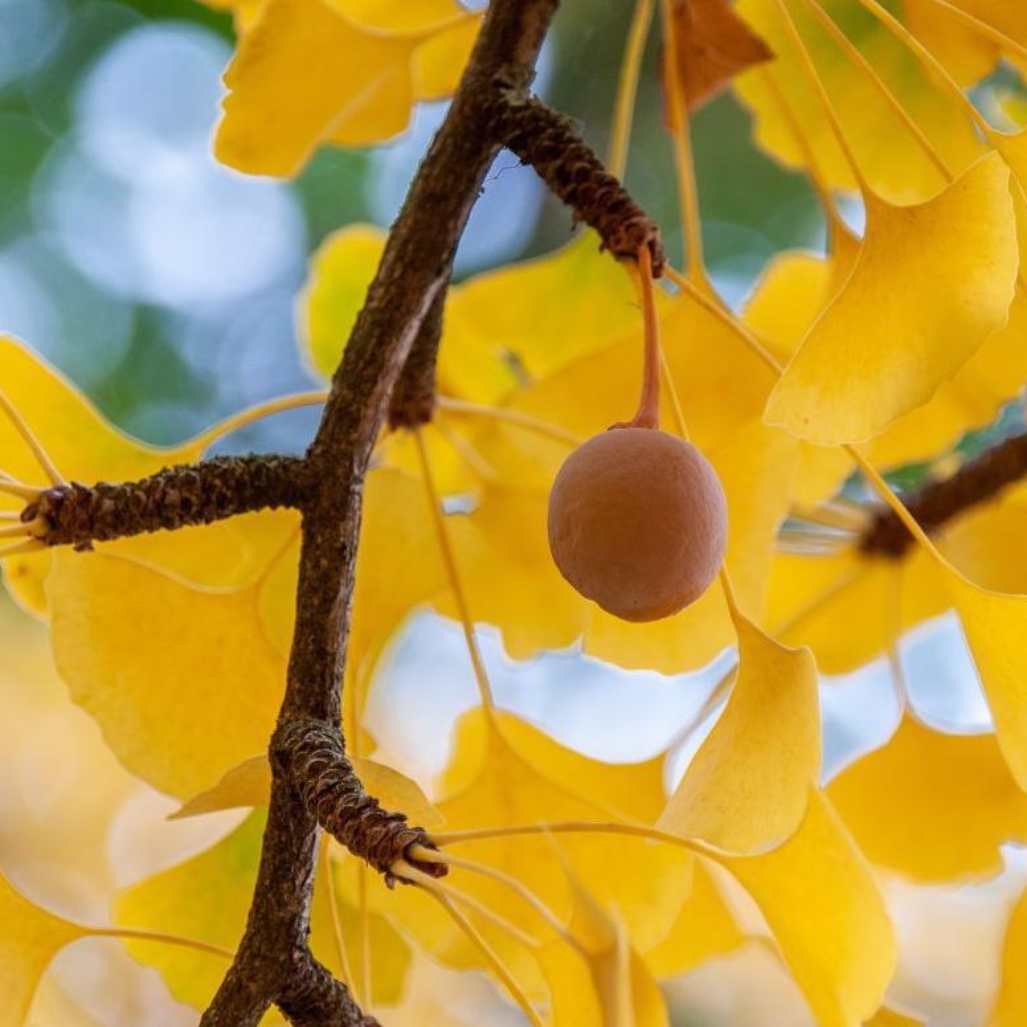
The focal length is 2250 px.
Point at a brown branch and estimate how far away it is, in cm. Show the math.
Pixel: (168, 499)
Edges: (24, 520), (307, 478)
Size in the image = √((307 − 24)² + (520 − 478)²) = 286 px
Real size ≈ 4.0 cm
Distance = focal length × real size ÷ size in the image = 2250 × 4.0 ÷ 286 = 31.5 cm
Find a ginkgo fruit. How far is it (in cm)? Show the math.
Pixel: (638, 522)
Edges: (617, 426), (659, 620)
Size in the image = √((659 − 617)² + (620 − 426)²) = 198 px
Real size ≈ 2.5 cm
Distance = focal length × real size ÷ size in the image = 2250 × 2.5 ÷ 198 = 28.4 cm
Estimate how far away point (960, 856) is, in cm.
41.0
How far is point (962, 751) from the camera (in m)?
0.414
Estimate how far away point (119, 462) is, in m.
0.390
